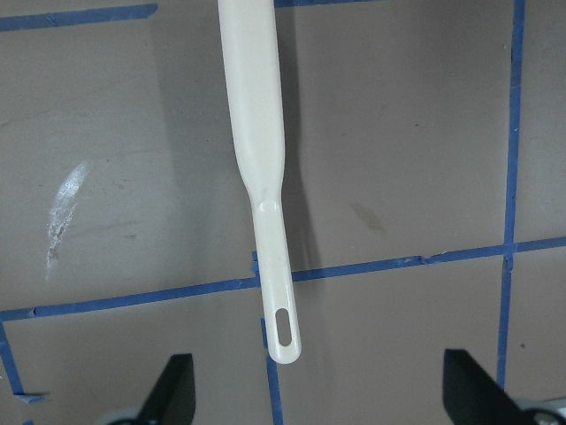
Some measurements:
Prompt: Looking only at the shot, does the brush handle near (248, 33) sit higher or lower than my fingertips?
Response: higher

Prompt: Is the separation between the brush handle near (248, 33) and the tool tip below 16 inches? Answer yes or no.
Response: yes

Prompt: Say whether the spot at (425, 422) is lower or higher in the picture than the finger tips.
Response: lower

